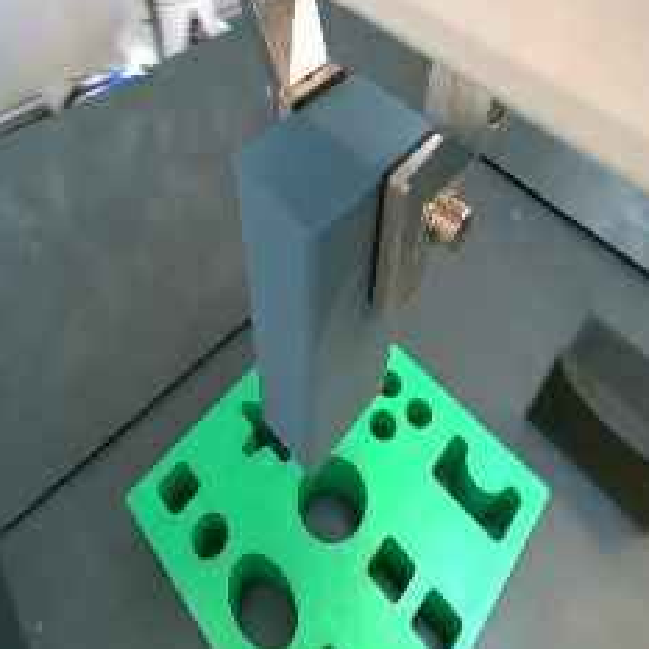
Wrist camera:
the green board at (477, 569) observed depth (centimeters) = 30
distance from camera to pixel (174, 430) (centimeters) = 41
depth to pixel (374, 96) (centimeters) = 13
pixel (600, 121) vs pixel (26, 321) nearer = pixel (600, 121)
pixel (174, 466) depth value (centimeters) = 34
